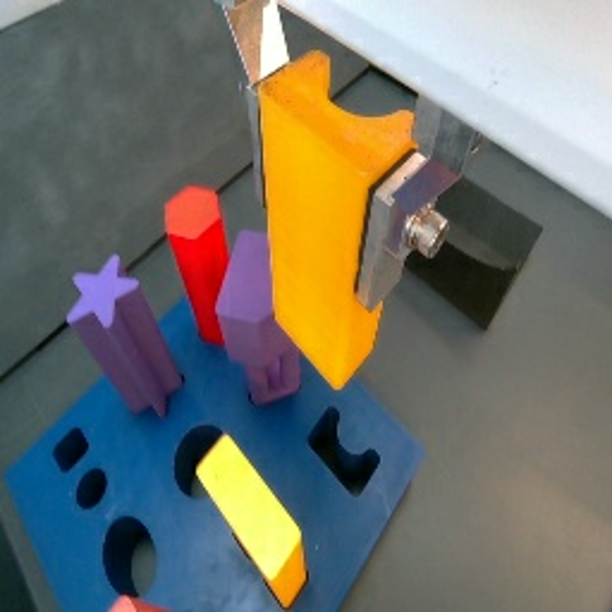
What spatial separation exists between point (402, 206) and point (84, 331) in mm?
207

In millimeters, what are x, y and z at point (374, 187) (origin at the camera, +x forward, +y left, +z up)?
(113, -23, 27)

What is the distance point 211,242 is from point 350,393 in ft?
0.463

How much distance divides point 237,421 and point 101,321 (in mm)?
120

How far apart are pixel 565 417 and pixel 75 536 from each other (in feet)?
1.361

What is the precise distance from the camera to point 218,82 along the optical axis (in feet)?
1.571

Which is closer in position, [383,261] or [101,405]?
[383,261]

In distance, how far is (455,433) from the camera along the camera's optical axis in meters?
0.339

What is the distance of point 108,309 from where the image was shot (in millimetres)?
225

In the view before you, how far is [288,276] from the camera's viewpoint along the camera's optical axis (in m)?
0.173

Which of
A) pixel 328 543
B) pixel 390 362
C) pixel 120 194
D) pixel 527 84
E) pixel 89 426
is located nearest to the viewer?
pixel 527 84

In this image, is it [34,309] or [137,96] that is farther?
[137,96]

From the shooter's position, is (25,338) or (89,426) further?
(25,338)

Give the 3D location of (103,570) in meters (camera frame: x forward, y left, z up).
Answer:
(0.252, 0.132, -0.133)

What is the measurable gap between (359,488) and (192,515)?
0.138 m

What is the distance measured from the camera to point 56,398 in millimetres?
367

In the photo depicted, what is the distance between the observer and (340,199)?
4.78 inches

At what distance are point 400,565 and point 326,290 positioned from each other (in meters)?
0.221

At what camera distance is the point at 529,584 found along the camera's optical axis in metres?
0.284

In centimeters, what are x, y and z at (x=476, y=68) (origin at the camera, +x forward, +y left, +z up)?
(6.7, -3.2, 3.2)

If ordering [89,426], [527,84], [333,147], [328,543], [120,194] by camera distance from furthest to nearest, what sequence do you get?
[120,194]
[89,426]
[328,543]
[333,147]
[527,84]

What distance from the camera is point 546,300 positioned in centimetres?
40.2

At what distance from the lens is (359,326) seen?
6.57 inches
